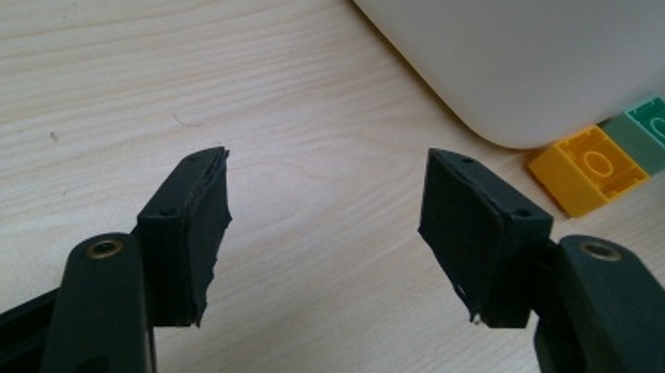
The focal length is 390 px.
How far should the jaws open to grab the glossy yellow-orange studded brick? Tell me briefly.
It measures about 3.7 cm.
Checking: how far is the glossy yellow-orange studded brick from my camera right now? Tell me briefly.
The depth is 17.1 cm.
